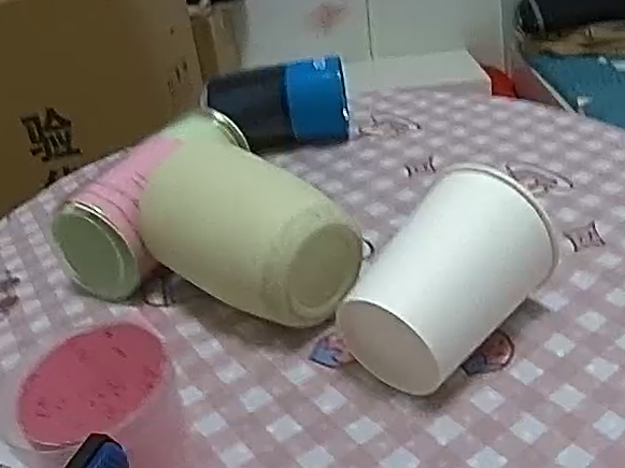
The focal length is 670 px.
Query: If every pixel's y is replaced by the image height minus y, which side of the white paper cup at column 450, row 280 does the cream cup at column 254, row 245 land on, left or right?
Result: left
Query: If a vertical line is drawn on the image halfway between the pink ribbed can at column 114, row 224 and the dark blue can at column 283, row 102, is the pink ribbed can at column 114, row 224 to its left or right?
Result: left
Query: If this picture were rotated 180 degrees, would the white paper cup at column 450, row 280 end up to the left or right of the dark blue can at column 283, row 102?
Result: left
Query: If a tracker's offset is estimated x minus true x (rightward positive), and it put the estimate on the pink ribbed can at column 114, row 224 when the truth was the cream cup at column 254, row 245, is the offset positive or negative?
Result: negative
